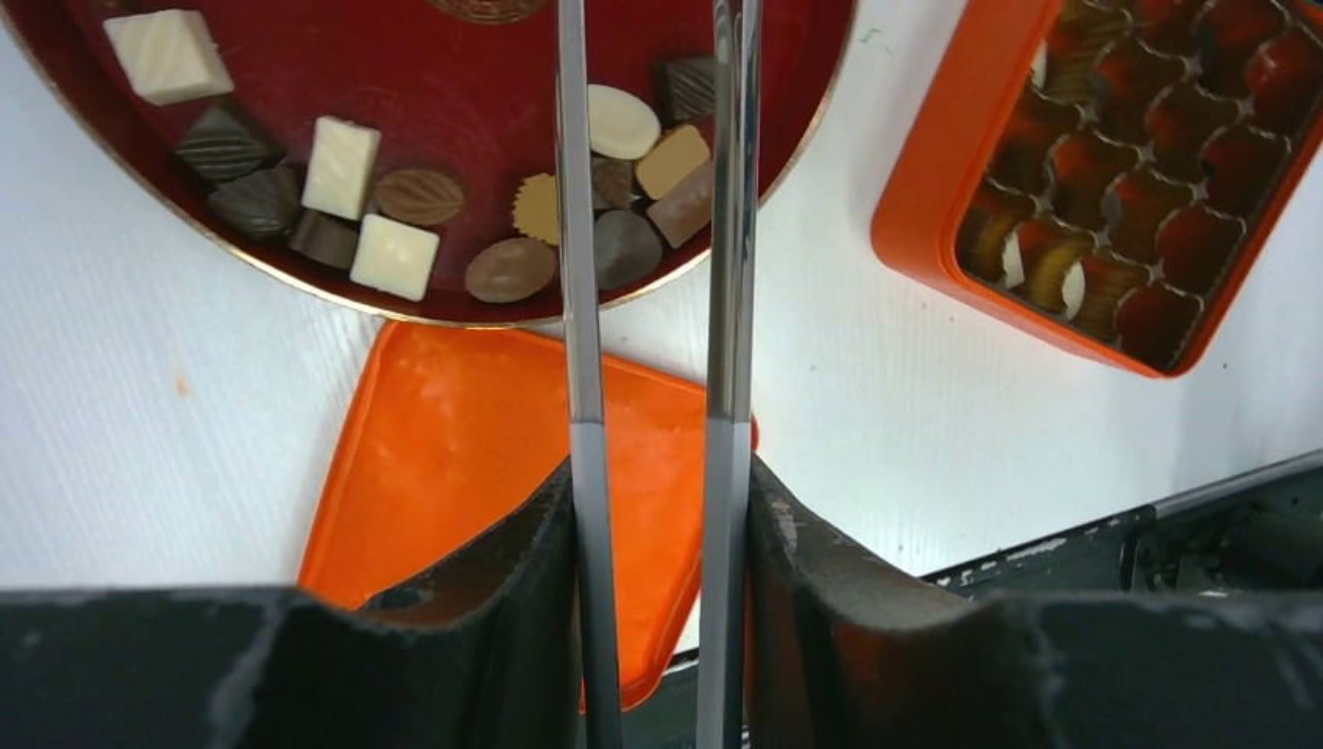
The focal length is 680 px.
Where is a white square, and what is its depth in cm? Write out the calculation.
Position in the image: (397, 248)
Edge pixels: (357, 246), (431, 269)
Size in the image = √((431 - 357)² + (269 - 246)²) = 77 px
Physical size ≈ 2.8 cm
Depth = focal length · physical size / size in the image = 680 · 2.8 / 77 = 24.7 cm
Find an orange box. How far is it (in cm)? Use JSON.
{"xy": [1049, 89], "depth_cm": 31.2}
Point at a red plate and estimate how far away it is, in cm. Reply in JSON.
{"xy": [443, 78], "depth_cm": 26.2}
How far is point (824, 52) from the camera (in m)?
0.286
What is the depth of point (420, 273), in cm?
26.4
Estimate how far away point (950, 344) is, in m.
0.374
